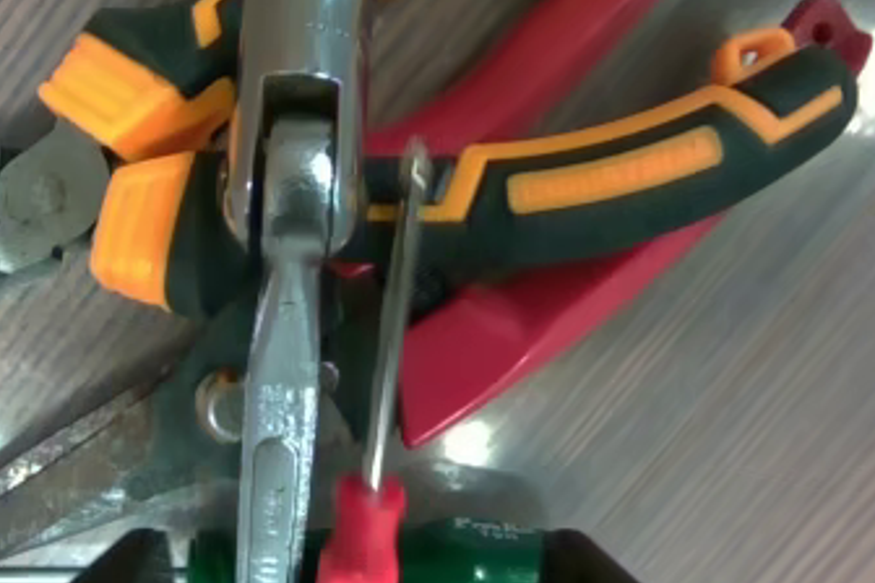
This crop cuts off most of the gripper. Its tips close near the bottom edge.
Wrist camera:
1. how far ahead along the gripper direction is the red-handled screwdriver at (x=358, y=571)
About 0.8 in, forward only.
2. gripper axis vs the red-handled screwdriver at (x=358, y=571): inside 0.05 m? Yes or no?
Yes.
